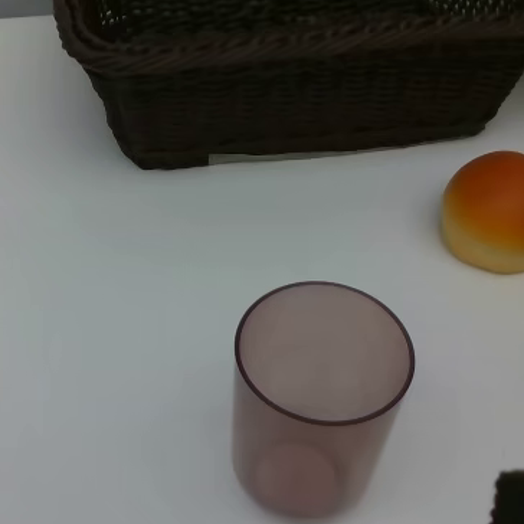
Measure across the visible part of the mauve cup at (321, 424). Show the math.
Actual size ≈ 10.5 cm
Endpoints: (319, 521), (326, 282)
Apparent size = √((326 - 319)² + (521 - 282)²) = 239 px
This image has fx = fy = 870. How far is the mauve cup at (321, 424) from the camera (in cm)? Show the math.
Depth = focal length · actual size / apparent size = 870 · 10.5 / 239 = 38.2 cm
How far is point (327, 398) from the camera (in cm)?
39.5
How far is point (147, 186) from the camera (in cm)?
53.1
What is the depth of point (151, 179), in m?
0.534
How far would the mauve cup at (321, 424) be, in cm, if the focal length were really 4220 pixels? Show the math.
Depth = focal length · actual size / apparent size = 4220 · 10.5 / 239 = 185.4 cm
